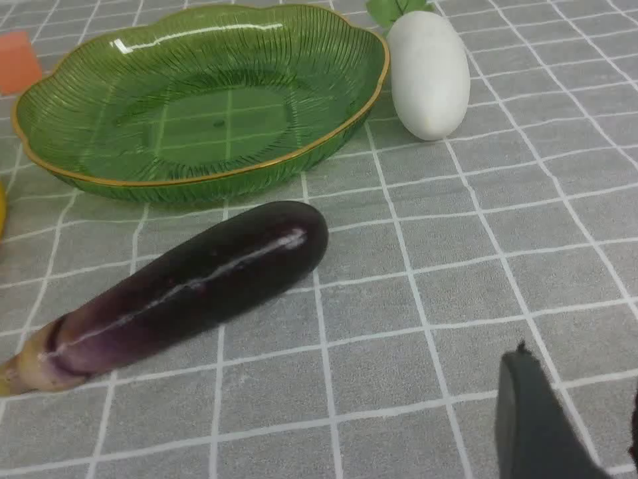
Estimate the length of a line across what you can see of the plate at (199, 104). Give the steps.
Real size ≈ 23.6 cm
Edges: (24, 145), (389, 62)
Size in pixels = √((389 − 24)² + (145 − 62)²) = 374 px
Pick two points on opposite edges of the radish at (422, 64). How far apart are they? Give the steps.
Real size ≈ 4.8 cm
Edges: (391, 73), (464, 53)
Size in pixels = √((464 − 391)² + (73 − 53)²) = 76 px
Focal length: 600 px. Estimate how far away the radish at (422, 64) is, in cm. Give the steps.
Depth = focal length × real size / size in pixels = 600 × 4.8 / 76 = 37.9 cm
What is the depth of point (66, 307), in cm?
31.3
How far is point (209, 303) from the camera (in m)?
0.272
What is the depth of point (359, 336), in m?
0.282
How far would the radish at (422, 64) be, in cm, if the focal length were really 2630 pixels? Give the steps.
Depth = focal length × real size / size in pixels = 2630 × 4.8 / 76 = 166.1 cm
